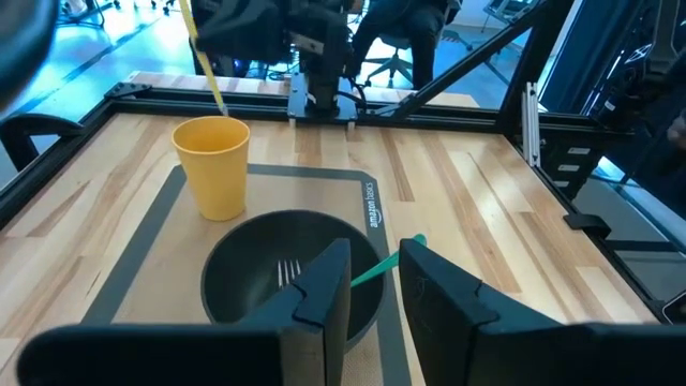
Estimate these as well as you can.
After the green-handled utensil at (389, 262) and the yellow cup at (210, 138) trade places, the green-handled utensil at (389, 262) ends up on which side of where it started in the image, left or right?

left

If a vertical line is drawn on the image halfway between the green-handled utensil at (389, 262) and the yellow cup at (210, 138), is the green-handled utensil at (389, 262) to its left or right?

right

